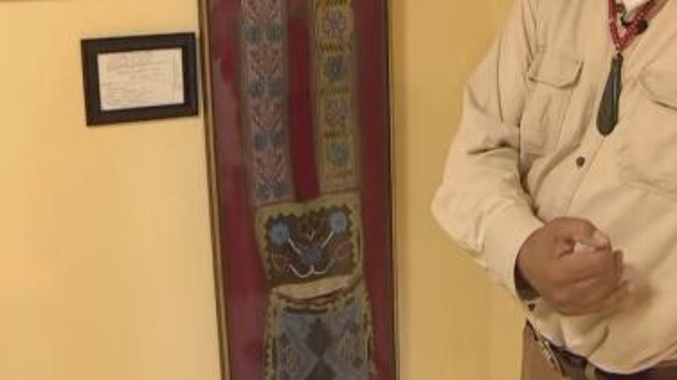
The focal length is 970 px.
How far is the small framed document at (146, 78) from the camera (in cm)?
191.0
